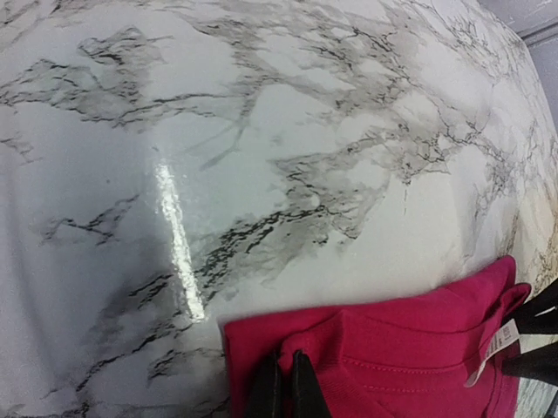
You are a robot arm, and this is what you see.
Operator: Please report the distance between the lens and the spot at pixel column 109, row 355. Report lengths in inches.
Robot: 3.0
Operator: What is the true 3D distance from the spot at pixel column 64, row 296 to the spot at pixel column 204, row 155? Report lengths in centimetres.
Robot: 6.7
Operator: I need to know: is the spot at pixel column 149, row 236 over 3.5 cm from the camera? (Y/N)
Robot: Y
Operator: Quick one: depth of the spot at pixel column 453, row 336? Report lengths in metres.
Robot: 0.141
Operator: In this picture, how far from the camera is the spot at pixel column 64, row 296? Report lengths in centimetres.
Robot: 7.2
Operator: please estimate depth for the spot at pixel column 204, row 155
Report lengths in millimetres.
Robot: 97
